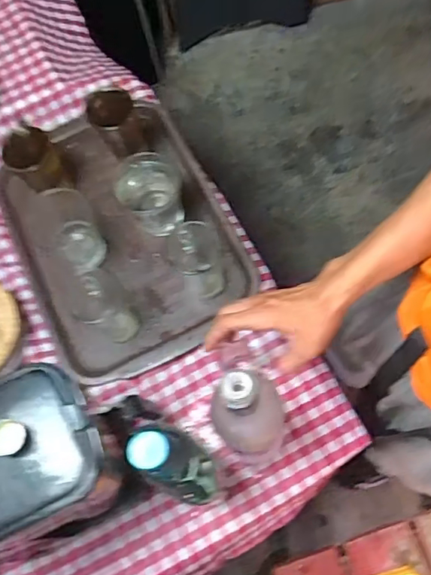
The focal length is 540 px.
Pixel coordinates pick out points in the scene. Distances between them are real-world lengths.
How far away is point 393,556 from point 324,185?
1016 millimetres

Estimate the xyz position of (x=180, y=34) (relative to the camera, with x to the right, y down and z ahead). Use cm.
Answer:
(-10.5, -78.0, 169.3)

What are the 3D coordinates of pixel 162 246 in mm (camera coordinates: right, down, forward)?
(-77, -60, 798)

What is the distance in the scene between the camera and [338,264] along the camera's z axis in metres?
0.52

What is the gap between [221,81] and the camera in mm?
1692

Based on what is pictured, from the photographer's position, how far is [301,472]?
2.190 feet

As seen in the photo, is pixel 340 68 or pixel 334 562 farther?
pixel 340 68

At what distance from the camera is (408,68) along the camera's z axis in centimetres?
165.2

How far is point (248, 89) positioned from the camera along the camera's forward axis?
5.554 ft

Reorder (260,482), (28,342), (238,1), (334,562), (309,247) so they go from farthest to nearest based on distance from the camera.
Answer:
(238,1)
(309,247)
(334,562)
(28,342)
(260,482)

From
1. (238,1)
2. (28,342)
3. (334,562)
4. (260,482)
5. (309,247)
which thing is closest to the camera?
(260,482)

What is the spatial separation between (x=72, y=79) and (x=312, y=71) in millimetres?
1062

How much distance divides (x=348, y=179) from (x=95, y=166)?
2.951ft

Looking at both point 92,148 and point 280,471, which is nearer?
point 280,471

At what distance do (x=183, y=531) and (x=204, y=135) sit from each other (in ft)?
4.02

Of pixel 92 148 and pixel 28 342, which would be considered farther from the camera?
pixel 92 148

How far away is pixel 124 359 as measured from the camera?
0.74 metres

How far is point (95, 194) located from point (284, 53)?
115.4 cm

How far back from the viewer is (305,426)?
0.69 m

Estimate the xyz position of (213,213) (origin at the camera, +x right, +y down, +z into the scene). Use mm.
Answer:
(-2, -110, 809)

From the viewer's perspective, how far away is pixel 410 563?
831 millimetres

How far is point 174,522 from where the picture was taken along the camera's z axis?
2.163 ft

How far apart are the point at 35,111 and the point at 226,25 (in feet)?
3.46
